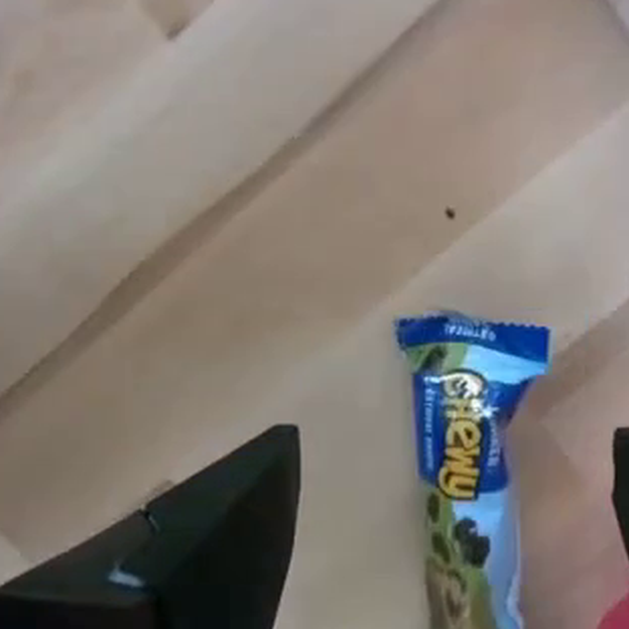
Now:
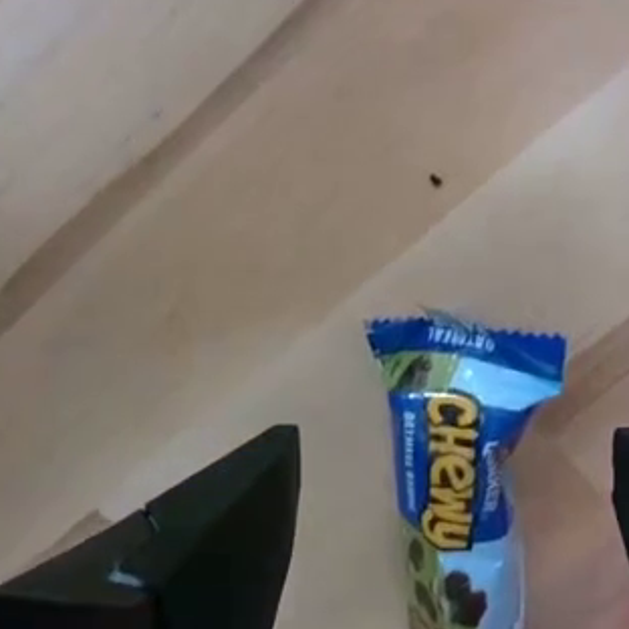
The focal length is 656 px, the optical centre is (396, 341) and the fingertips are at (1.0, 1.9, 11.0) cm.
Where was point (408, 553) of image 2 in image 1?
[426, 508]
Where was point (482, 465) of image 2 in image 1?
[486, 427]
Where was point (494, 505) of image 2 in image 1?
[496, 460]
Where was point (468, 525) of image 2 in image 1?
[475, 478]
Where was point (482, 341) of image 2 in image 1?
[486, 333]
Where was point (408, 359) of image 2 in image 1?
[428, 349]
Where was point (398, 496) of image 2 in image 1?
[418, 459]
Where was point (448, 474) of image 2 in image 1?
[460, 436]
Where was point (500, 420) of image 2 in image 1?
[501, 391]
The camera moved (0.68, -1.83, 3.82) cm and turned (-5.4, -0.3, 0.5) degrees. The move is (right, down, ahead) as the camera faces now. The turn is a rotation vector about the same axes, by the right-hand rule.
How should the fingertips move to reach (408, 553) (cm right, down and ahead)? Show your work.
In image 1: (426, 508)
Lens distortion: small
Without the rotation = (426, 508) rotated by (5.4, 0.3, -0.5) degrees = (430, 443)
Parallax in y = 443 - 553 = -110 px
Pixels from centre = 443 - 341 = 102 px
Depth = (focal length * move down - pixels from centre * move ahead) / parallax = (656 * (-1.83) - 102 * 3.82) / (-110) = (-1200.48 - 389.64) / (-110) = -1590.12 / (-110) = 14.5 cm
Right of the camera = (x - centre x) * depth / focal length = (408 - 396) * 14.5 / 656 = 0.3 cm
Down from the camera = (y - centre y) * depth / focal length = (553 - 341) * 14.5 / 656 = 4.7 cm
Offset = (right, down, depth) - fingertips = (0.3, 4.7, 14.5) - (1.0, 1.9, 11.0) = (-0.7, 2.8, 3.5) cm
Between the fingers? no
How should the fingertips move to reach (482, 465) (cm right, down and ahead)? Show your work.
In image 1: (486, 427)
Lens distortion: small
Without the rotation = (486, 427) rotated by (5.4, 0.3, -0.5) degrees = (489, 364)
Parallax in y = 364 - 465 = -101 px
Pixels from centre = 364 - 341 = 23 px
Depth = (focal length * move down - pixels from centre * move ahead) / parallax = (656 * (-1.83) - 23 * 3.82) / (-101) = (-1200.48 - 87.86) / (-101) = -1288.34 / (-101) = 12.8 cm
Right of the camera = (x - centre x) * depth / focal length = (482 - 396) * 12.8 / 656 = 1.7 cm
Down from the camera = (y - centre y) * depth / focal length = (465 - 341) * 12.8 / 656 = 2.4 cm
Offset = (right, down, depth) - fingertips = (1.7, 2.4, 12.8) - (1.0, 1.9, 11.0) = (0.7, 0.5, 1.8) cm
Between the fingers? no
